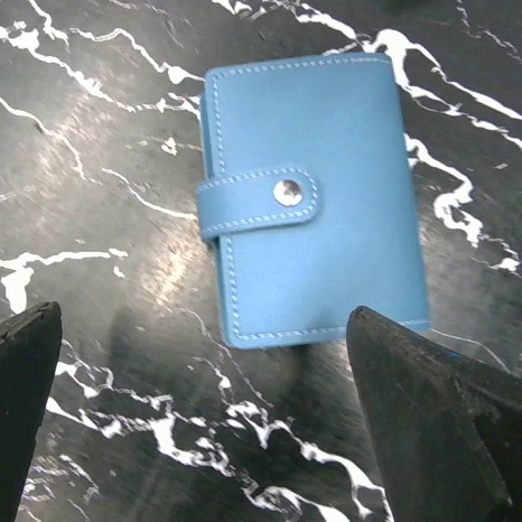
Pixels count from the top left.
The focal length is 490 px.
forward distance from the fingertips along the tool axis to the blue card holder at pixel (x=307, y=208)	0.04 metres
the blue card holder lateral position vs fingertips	0.04 metres to the right
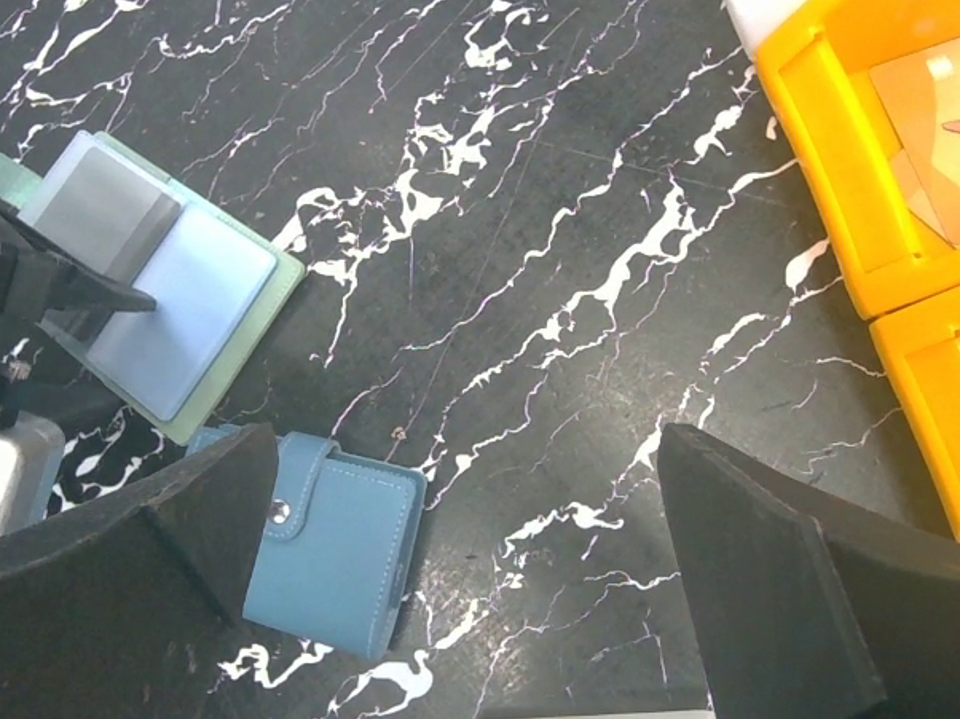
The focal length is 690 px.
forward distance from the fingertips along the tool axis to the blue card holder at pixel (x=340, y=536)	0.04 metres
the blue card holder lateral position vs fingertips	0.05 metres to the left
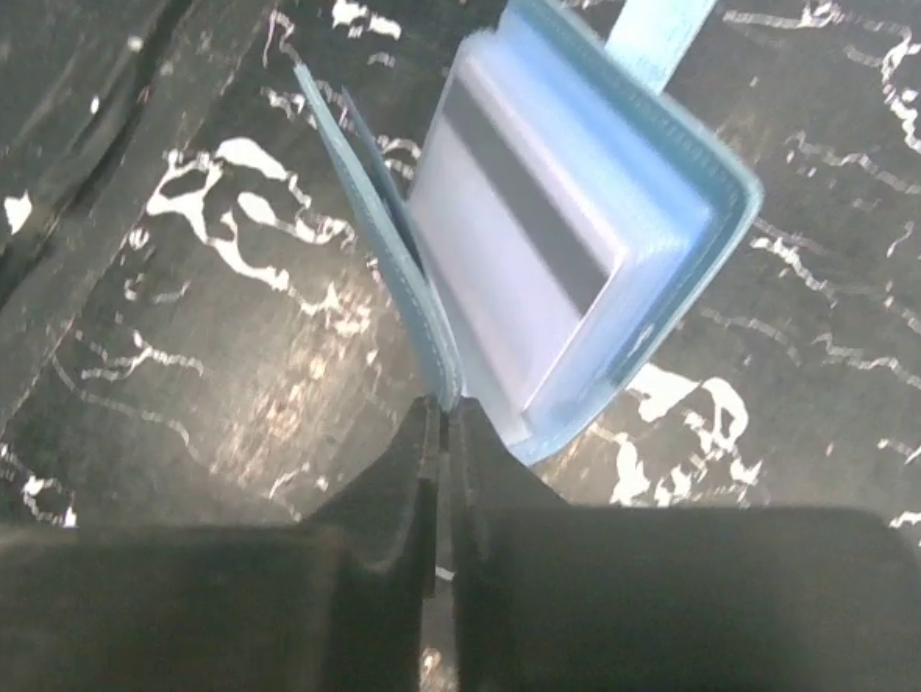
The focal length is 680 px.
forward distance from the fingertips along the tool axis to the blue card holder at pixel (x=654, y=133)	0.04 metres
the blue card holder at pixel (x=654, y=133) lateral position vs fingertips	0.05 metres to the right
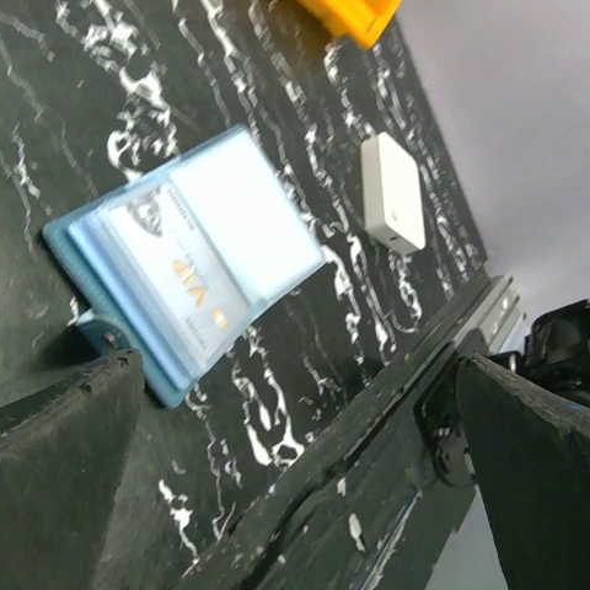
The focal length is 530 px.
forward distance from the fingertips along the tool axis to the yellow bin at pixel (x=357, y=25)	0.43 metres
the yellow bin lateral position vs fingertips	0.05 metres to the right
